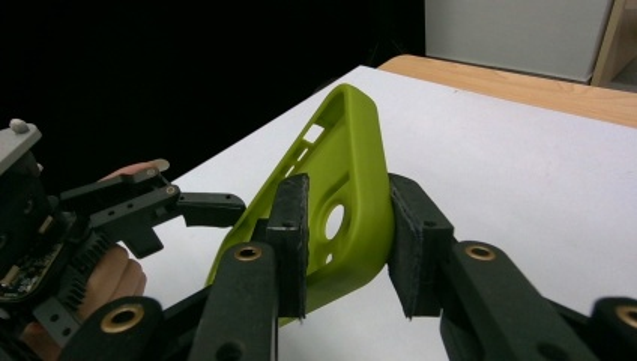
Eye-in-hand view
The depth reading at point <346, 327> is 246 mm.
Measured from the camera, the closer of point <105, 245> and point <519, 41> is point <105, 245>.
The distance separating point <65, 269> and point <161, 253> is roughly 204 mm.
